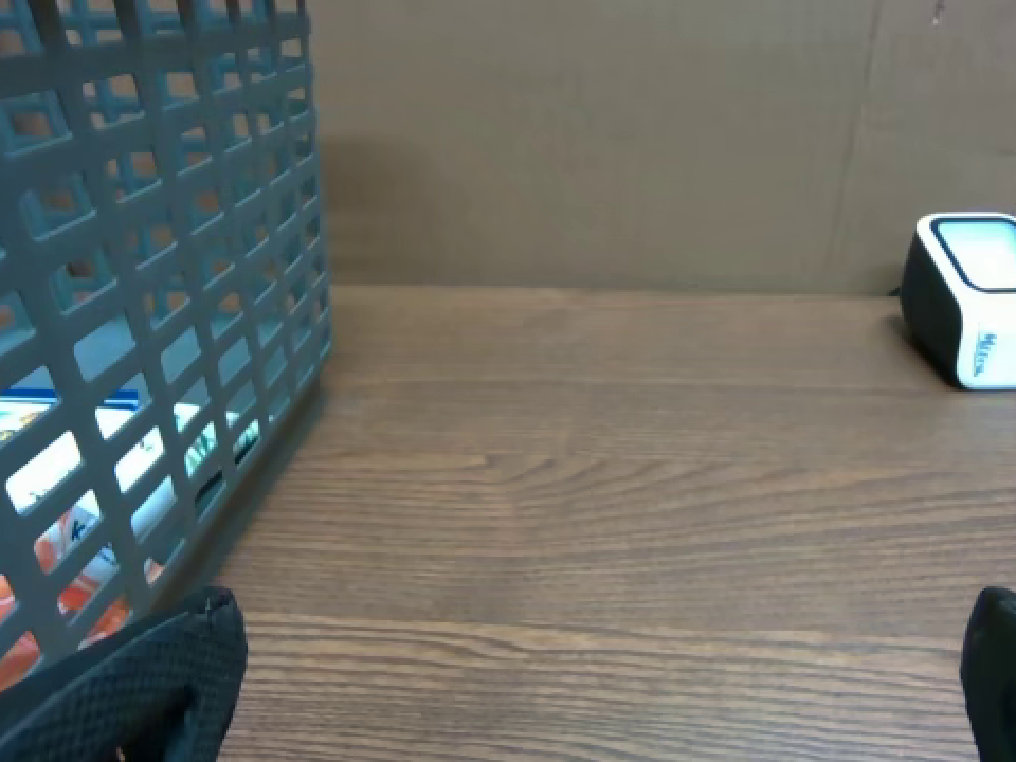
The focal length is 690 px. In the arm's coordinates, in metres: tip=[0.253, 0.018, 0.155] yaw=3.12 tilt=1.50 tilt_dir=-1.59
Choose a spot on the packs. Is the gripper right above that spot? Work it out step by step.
Packs: at (41, 498)
Spot straight below the gripper: below the picture
Gap right in the picture ≈ -0.160 m
Gap up in the picture ≈ 0.089 m
Picture right, in the arm's axes = (cos(yaw), sin(yaw)) = (cos(3.12), sin(3.12)) = (-1.000, 0.022)
Picture up, in the arm's axes = (-sin(yaw), cos(yaw)) = (-0.022, -1.000)
Move = gap right * picture right + gap up * picture up = -0.160 * (-1.000, 0.022) + 0.089 * (-0.022, -1.000) = (0.158, -0.093) m
Target = tip + move = (0.253, 0.018) + (0.158, -0.093) = (0.411, -0.075) m
Distance to move = sqrt(0.158^2 + (-0.093)^2) = 0.183 m
Lined up (within 0.02 m)? 0.183 >= 0.02, so no
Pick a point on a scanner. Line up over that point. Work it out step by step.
Scanner: at (993, 301)
Spot straight below the gripper: below the picture
Gap right in the picture ≈ 0.262 m
Gap up in the picture ≈ 0.352 m
Picture right, in the arm's axes = (cos(yaw), sin(yaw)) = (cos(3.12), sin(3.12)) = (-1.000, 0.022)
Picture up, in the arm's axes = (-sin(yaw), cos(yaw)) = (-0.022, -1.000)
Move = gap right * picture right + gap up * picture up = 0.262 * (-1.000, 0.022) + 0.352 * (-0.022, -1.000) = (-0.270, -0.346) m
Target = tip + move = (0.253, 0.018) + (-0.270, -0.346) = (-0.017, -0.328) m
Distance to move = sqrt((-0.270)^2 + (-0.346)^2) = 0.439 m
Lined up before the move (within 0.02 m)? 0.439 >= 0.02, so no
